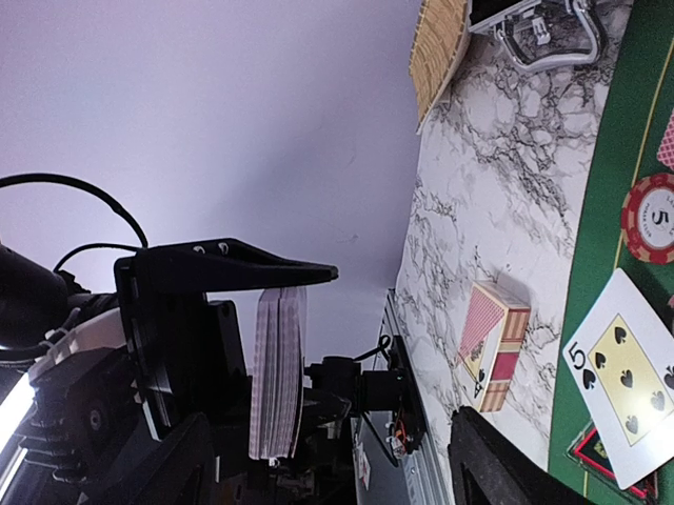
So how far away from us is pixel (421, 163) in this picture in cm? 51.9 cm.
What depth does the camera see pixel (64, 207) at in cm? 59.3 cm.
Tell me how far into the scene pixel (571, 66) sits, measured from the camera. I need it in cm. 17.7 cm.
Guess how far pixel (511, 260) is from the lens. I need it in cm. 26.3 cm.
